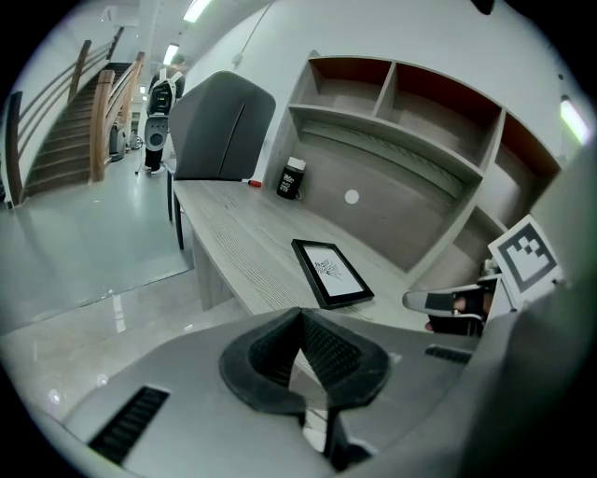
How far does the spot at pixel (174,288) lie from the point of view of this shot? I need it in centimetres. 54.9 centimetres
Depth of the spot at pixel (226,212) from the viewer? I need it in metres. 0.300 metres
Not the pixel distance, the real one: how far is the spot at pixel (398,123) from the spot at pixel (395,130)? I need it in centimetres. 14.5 centimetres
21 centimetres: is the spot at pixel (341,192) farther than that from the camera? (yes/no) Yes
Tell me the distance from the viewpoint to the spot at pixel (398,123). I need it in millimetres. 313 millimetres
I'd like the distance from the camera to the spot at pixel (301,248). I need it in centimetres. 26.6 centimetres
